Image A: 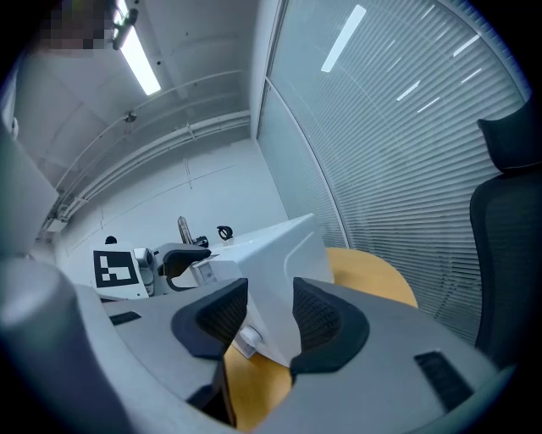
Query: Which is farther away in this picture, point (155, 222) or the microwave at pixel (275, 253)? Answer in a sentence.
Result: For point (155, 222) versus the microwave at pixel (275, 253), the deeper object is point (155, 222).
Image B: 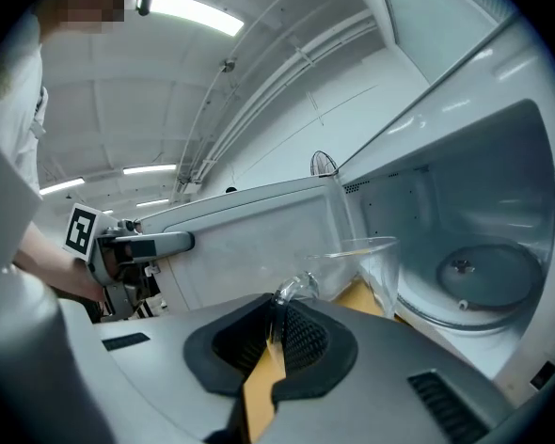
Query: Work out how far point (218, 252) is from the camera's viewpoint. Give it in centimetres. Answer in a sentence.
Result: From the viewpoint of this photo, point (218, 252) is 18.8 centimetres away.
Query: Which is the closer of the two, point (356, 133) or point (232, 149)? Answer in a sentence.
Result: Looking at point (356, 133) and point (232, 149), the camera sits closer to point (356, 133).
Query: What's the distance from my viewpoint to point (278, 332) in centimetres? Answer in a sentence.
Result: The estimated depth of point (278, 332) from the camera is 9.3 centimetres.
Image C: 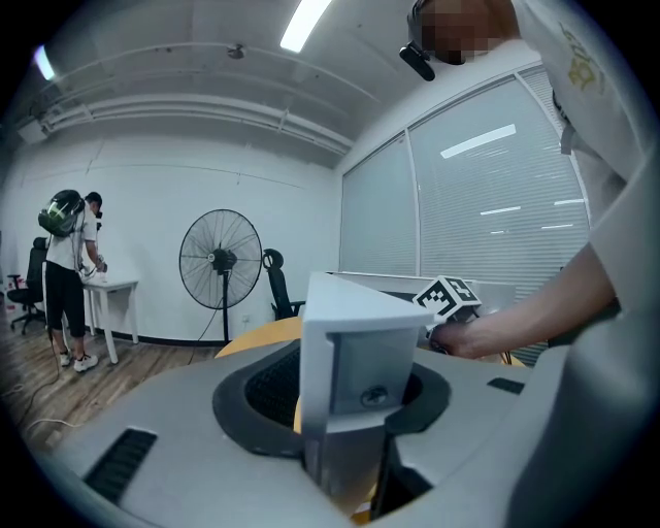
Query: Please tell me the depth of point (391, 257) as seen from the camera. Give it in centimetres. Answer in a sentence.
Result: As far as I can tell, point (391, 257) is 128.8 centimetres from the camera.
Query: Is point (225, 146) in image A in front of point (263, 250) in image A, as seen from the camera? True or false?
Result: False.
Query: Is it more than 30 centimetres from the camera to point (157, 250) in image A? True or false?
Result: False.
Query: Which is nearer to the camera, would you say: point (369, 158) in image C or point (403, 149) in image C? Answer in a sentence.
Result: Comparing point (369, 158) in image C with point (403, 149) in image C, the nearer to the camera is point (403, 149) in image C.
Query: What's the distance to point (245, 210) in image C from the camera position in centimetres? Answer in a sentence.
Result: Point (245, 210) in image C is at a depth of 166.8 centimetres.
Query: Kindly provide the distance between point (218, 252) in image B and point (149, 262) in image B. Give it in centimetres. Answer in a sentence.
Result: From point (218, 252) in image B to point (149, 262) in image B it is 9.4 centimetres.
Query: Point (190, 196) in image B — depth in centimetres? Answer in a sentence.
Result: Point (190, 196) in image B is at a depth of 481.3 centimetres.
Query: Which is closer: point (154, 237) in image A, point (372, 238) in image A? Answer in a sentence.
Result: Of point (154, 237) in image A and point (372, 238) in image A, nearest the camera position is point (372, 238) in image A.
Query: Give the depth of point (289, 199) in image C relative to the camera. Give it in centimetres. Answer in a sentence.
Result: The camera is separated from point (289, 199) in image C by 192.2 centimetres.
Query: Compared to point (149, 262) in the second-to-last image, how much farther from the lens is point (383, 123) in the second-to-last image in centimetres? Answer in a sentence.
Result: How much farther point (383, 123) in the second-to-last image is than point (149, 262) in the second-to-last image from the camera: 103.5 centimetres.
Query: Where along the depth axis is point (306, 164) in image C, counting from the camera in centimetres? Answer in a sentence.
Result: The scene depth at point (306, 164) in image C is 208.0 centimetres.
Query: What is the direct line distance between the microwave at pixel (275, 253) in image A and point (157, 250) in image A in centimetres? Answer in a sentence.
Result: The vector from the microwave at pixel (275, 253) in image A to point (157, 250) in image A has a length of 20.7 centimetres.
